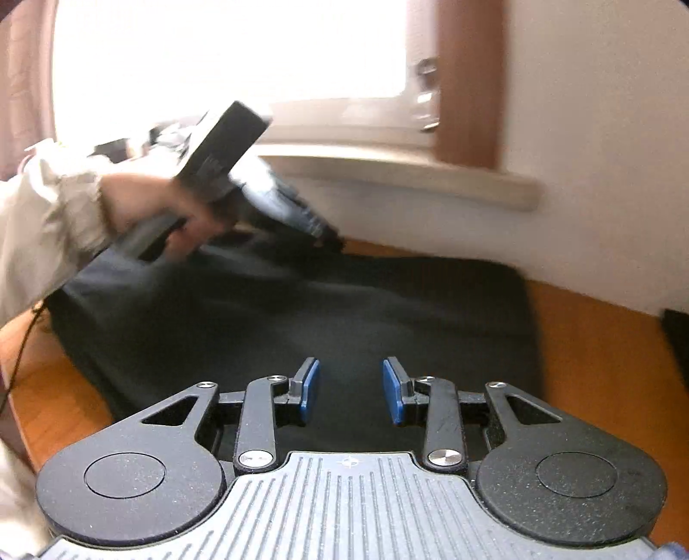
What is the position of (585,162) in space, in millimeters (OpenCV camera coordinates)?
(285, -157, 295)

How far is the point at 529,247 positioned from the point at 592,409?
240mm

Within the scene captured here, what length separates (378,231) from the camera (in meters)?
0.448

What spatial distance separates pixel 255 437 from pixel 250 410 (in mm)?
12

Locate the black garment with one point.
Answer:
(326, 309)

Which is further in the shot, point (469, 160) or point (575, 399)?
point (469, 160)

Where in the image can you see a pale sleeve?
[46, 224]

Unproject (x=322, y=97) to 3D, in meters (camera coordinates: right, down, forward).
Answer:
(-0.052, -0.326, 0.470)

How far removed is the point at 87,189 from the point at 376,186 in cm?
34.6

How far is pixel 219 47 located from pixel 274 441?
2.450 ft

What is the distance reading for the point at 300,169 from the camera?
0.407m

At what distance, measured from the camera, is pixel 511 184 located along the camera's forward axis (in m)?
0.326

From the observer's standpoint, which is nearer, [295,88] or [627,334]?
[627,334]

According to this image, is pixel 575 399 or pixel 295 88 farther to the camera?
pixel 295 88

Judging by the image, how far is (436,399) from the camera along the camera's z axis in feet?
0.273

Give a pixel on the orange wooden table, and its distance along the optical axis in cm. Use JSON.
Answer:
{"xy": [603, 343], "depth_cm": 26.1}

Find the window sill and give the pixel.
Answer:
[409, 177]

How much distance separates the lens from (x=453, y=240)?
0.413 metres

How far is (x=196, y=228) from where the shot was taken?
24.4 cm

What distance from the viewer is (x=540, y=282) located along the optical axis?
1.208ft

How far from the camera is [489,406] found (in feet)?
0.263
